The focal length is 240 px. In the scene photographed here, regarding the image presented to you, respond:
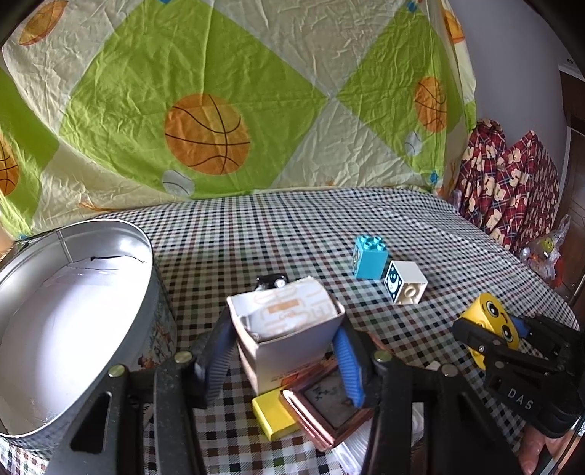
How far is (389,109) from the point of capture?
45.3 cm

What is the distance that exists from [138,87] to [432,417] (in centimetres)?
49.2

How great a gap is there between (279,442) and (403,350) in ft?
0.421

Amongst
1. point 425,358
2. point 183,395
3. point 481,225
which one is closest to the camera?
point 183,395

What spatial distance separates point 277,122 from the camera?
1.324 ft

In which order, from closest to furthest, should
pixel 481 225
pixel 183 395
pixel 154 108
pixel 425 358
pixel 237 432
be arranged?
pixel 183 395 < pixel 237 432 < pixel 425 358 < pixel 154 108 < pixel 481 225

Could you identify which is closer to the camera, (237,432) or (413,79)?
(237,432)

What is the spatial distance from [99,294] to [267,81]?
0.418m

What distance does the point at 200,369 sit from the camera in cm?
6.5

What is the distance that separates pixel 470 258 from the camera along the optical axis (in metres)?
0.317

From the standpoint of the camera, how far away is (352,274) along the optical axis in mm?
265

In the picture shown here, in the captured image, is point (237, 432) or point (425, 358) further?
point (425, 358)

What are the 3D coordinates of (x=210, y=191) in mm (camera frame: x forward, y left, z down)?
(442, 163, -94)

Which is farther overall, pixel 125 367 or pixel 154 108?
pixel 154 108

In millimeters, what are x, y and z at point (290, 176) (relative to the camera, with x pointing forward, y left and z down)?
(482, 4, -130)

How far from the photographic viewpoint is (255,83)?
0.348 metres

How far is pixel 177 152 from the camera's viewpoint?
0.366 metres

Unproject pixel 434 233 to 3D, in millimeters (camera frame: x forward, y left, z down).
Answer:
(384, -269, -12)

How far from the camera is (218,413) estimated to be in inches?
4.57

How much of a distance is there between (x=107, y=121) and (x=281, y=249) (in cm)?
38.4

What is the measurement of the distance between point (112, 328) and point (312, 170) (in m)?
0.456

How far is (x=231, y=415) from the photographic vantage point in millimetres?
117

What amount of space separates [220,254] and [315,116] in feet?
1.073
